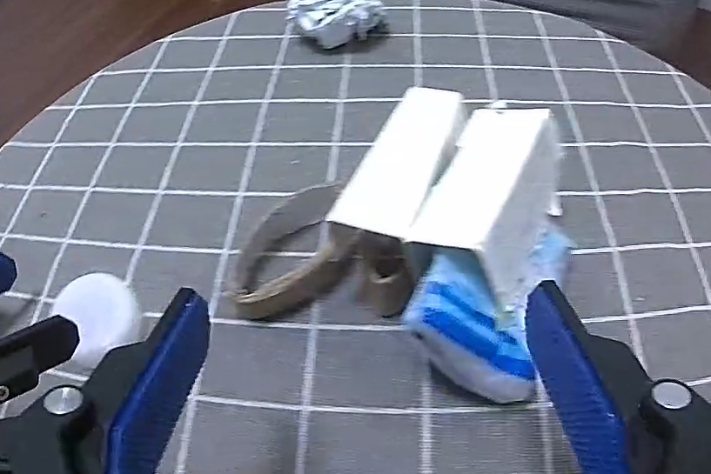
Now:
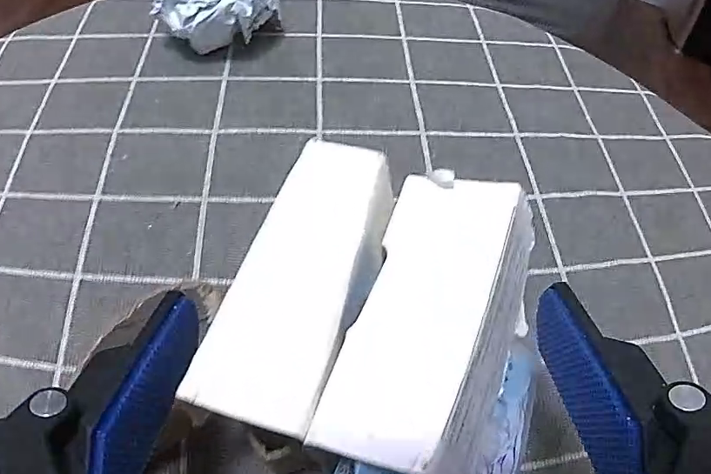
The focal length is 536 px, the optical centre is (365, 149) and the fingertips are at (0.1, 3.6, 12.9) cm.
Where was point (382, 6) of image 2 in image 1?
[466, 13]
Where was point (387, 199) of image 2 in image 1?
[461, 122]
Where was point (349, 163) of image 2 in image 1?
[437, 101]
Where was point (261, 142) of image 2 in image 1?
[376, 107]
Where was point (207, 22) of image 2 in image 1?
[332, 24]
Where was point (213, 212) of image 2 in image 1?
[342, 152]
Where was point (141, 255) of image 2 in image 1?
[289, 179]
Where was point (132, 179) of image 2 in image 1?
[280, 132]
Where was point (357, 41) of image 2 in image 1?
[446, 38]
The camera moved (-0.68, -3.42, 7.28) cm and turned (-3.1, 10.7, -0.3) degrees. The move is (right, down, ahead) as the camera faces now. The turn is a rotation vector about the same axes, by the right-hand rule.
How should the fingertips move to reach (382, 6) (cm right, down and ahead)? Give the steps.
In image 1: (466, 13)
Lens distortion: too large to triangulate
Depth ~ 27.6 cm
Right of the camera ~ 0.9 cm
Down from the camera ~ -7.6 cm
From the fingertips = (right, down, depth) - fingertips = (0.9, -7.6, 27.6) - (0.1, 3.6, 12.9) = (0.8, -11.2, 14.7) cm
Between the fingers? no
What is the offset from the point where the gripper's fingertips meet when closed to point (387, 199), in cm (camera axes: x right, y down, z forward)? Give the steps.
In image 1: (461, 122)
Lens distortion: small
Corrected for the turn = (461, 122) rotated by (3.1, -10.7, 0.3) degrees = (360, 94)
Disparity in y = 94 - 199 = -105 px
Pixels from centre = 94 - 149 = -55 px
Depth = (focal length * move down - pixels from centre * move ahead) / disparity = (536 * (-3.42) - (-55) * 7.28) / (-105) = (-1833.12 - (-400.4)) / (-105) = -1432.72 / (-105) = 13.6 cm
Right of the camera = (x - centre x) * depth / focal length = (387 - 365) * 13.6 / 536 = 0.6 cm
Down from the camera = (y - centre y) * depth / focal length = (199 - 149) * 13.6 / 536 = 1.3 cm
From the fingertips = (right, down, depth) - fingertips = (0.6, 1.3, 13.6) - (0.1, 3.6, 12.9) = (0.5, -2.3, 0.7) cm
Between the fingers? no
